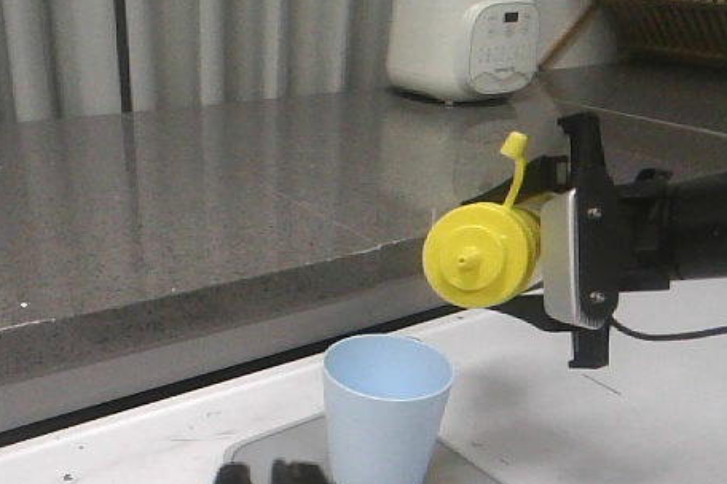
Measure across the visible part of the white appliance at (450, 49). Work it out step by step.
Actual size ≈ 23.9 cm
Opposite edges: (388, 49), (539, 49)
Size in pixels = 539 - 388 = 151 px
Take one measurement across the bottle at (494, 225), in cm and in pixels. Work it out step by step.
Actual size ≈ 5.2 cm
Opposite edges: (469, 204), (538, 262)
Size in pixels = √((538 - 469)² + (262 - 204)²) = 90 px
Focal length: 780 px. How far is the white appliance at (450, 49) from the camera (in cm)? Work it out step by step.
Depth = focal length · actual size / size in pixels = 780 · 23.9 / 151 = 123.5 cm
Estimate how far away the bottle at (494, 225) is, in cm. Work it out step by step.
Depth = focal length · actual size / size in pixels = 780 · 5.2 / 90 = 45.1 cm
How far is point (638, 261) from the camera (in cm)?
45.2
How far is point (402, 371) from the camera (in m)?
0.480
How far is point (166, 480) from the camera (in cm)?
55.2
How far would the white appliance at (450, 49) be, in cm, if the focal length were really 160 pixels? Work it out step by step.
Depth = focal length · actual size / size in pixels = 160 · 23.9 / 151 = 25.3 cm
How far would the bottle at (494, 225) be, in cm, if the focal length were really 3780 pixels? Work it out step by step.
Depth = focal length · actual size / size in pixels = 3780 · 5.2 / 90 = 218.4 cm
